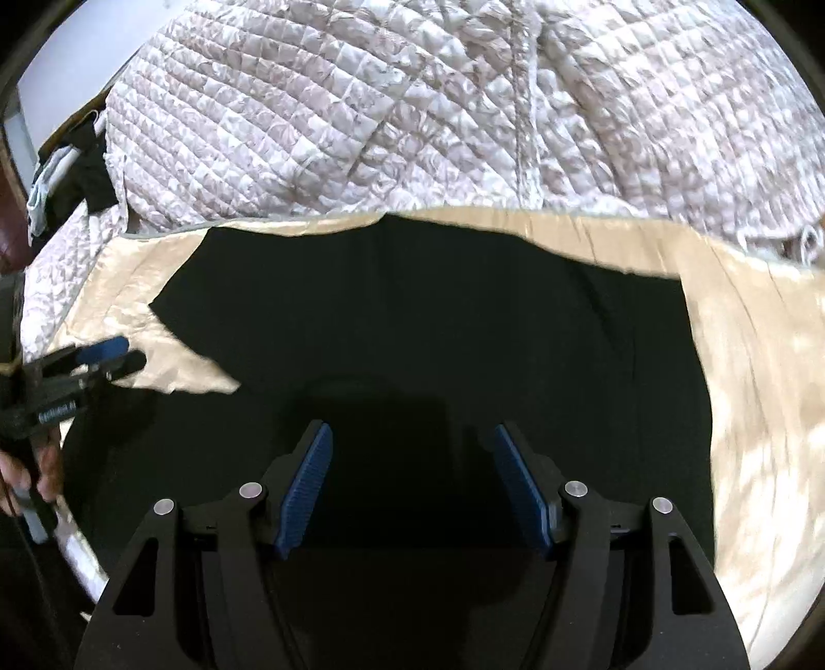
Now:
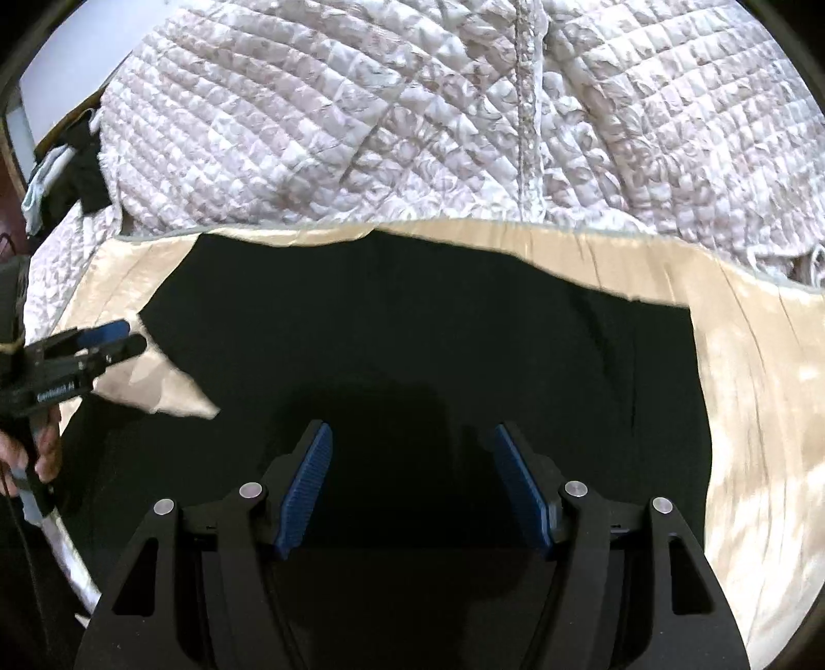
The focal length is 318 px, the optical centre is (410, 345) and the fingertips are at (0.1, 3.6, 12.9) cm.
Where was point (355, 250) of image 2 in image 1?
[365, 237]
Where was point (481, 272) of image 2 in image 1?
[485, 252]
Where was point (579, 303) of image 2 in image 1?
[577, 277]
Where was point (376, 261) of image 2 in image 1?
[385, 247]
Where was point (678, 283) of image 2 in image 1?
[670, 259]
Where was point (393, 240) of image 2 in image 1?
[403, 224]
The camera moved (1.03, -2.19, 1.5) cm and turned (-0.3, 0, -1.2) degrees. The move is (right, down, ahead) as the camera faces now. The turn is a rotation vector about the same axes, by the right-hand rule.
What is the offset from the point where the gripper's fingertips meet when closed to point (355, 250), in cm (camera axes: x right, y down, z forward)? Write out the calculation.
Same point in image 1: (365, 237)
Lens distortion: too large to triangulate
Estimated depth ≈ 26.4 cm
Right of the camera ≈ -4.8 cm
Down from the camera ≈ -8.2 cm
From the fingertips = (right, down, depth) − fingertips = (-4.8, -8.2, 26.4) − (0.1, 3.6, 12.9) = (-4.9, -11.8, 13.5) cm
Between the fingers? no
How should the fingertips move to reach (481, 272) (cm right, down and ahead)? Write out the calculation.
Same point in image 1: (485, 252)
Lens distortion: too large to triangulate
Estimated depth ≈ 22.4 cm
Right of the camera ≈ 5.2 cm
Down from the camera ≈ -5.3 cm
From the fingertips = (right, down, depth) − fingertips = (5.2, -5.3, 22.4) − (0.1, 3.6, 12.9) = (5.1, -8.9, 9.5) cm
Between the fingers? no
